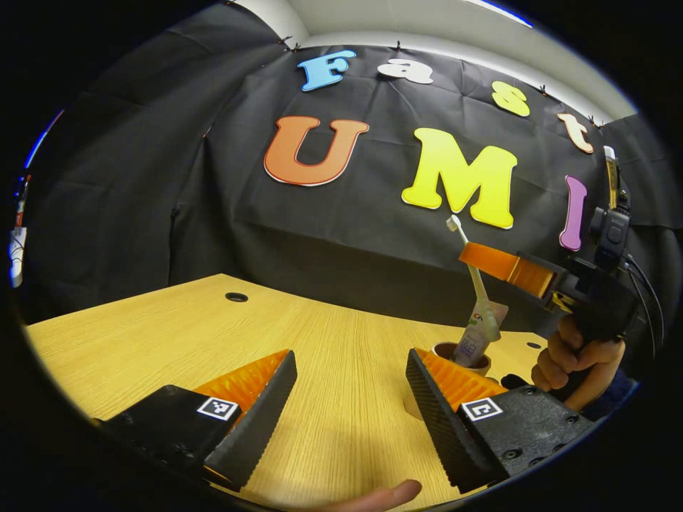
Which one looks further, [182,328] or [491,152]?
[491,152]

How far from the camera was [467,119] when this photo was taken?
0.558m

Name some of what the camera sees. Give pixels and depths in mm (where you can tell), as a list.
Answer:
- toothpaste tube (477, 334): 187 mm
- wooden desk (188, 341): 221 mm
- white toothbrush (474, 273)

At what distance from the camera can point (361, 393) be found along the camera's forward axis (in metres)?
0.214

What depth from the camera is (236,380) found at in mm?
93

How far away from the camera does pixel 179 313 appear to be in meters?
0.280

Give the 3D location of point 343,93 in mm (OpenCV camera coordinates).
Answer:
(-5, -666, 623)

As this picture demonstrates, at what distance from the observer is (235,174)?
59.8cm

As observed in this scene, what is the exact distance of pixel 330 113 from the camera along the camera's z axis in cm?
62.2

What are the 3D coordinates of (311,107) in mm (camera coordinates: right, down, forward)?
(-115, -586, 627)

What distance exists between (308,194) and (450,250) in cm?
42.7

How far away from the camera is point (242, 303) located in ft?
1.364

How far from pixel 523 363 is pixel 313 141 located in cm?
87.3

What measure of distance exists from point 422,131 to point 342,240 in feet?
1.537

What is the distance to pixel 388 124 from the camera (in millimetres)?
606

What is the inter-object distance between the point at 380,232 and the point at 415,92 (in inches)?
24.80
